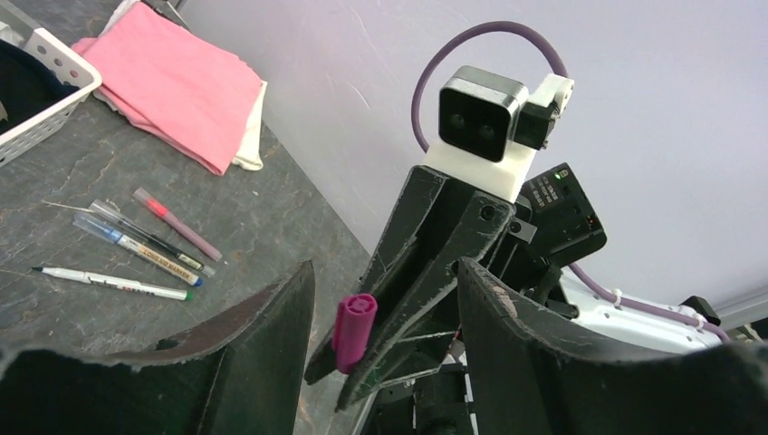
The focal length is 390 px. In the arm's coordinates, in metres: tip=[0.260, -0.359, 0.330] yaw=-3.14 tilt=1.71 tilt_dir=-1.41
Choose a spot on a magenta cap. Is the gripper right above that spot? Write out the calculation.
Magenta cap: pixel (356, 312)
Going straight down, the gripper lands at: (359, 285)
Error right in the picture ≈ 0.002 m
Error up in the picture ≈ -0.011 m
Picture right, in the arm's axes = (cos(yaw), sin(yaw)) = (cos(-3.14), sin(-3.14)) = (-1.000, -0.002)
Picture up, in the arm's axes = (-sin(yaw), cos(yaw)) = (0.002, -1.000)
Move = error right × picture right + error up × picture up = 0.002 × (-1.000, -0.002) + (-0.011) × (0.002, -1.000) = (-0.002, 0.011) m
New position = tip + move = (0.260, -0.359) + (-0.002, 0.011) = (0.258, -0.348) m
Length of the move = √((-0.002)² + 0.011²) = 0.011 m
Lined up (within 0.02 m)? 0.011 < 0.02, so yes
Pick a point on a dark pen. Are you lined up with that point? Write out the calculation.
Dark pen: pixel (100, 207)
Going straight down, the gripper lands at: (359, 285)
Error right in the picture ≈ -0.111 m
Error up in the picture ≈ 0.214 m
Picture right, in the arm's axes = (cos(yaw), sin(yaw)) = (cos(-3.14), sin(-3.14)) = (-1.000, -0.002)
Picture up, in the arm's axes = (-sin(yaw), cos(yaw)) = (0.002, -1.000)
Move = error right × picture right + error up × picture up = -0.111 × (-1.000, -0.002) + 0.214 × (0.002, -1.000) = (0.111, -0.214) m
New position = tip + move = (0.260, -0.359) + (0.111, -0.214) = (0.371, -0.573) m
Length of the move = √(0.111² + (-0.214)²) = 0.241 m
Lined up (within 0.02 m)? 0.241 ≥ 0.02, so no
